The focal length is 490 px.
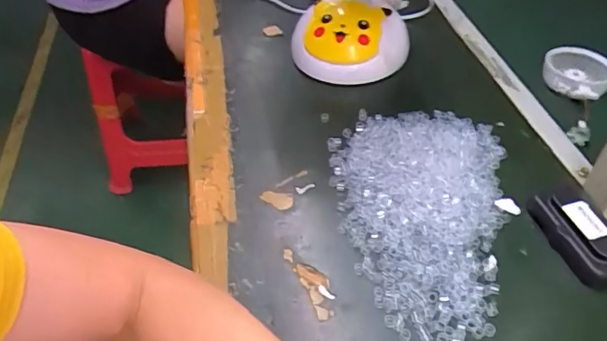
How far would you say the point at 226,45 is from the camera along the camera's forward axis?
0.72m

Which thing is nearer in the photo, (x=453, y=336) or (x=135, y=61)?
(x=453, y=336)

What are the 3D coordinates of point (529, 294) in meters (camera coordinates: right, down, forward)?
(0.197, 0.108, 0.412)

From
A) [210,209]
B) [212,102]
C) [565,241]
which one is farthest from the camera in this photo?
[212,102]

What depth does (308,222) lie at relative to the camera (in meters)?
0.48

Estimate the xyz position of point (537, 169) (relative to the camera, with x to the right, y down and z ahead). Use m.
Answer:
(0.248, -0.002, 0.507)

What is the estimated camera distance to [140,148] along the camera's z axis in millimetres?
1336

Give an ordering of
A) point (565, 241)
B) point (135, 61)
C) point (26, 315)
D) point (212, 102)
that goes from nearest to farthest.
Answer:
point (26, 315) → point (565, 241) → point (212, 102) → point (135, 61)

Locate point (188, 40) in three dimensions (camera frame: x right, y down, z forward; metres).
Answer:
(-0.164, -0.186, 0.728)

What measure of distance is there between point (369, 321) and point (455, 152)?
0.698ft

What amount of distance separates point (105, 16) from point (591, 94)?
3.171 ft

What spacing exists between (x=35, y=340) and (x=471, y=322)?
1.034 ft

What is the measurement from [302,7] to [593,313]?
0.56 metres

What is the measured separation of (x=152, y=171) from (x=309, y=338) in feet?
3.61

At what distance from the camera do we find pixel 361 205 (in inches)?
18.94

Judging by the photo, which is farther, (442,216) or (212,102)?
(212,102)

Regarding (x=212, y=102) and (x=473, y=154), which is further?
(x=212, y=102)

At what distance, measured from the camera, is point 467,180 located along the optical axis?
489 mm

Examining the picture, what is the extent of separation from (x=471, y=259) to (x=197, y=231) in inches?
10.25

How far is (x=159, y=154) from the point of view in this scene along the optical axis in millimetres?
1328

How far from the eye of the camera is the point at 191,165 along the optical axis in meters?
0.53

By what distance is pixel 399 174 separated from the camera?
19.53 inches

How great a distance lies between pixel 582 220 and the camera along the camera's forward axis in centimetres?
43.1
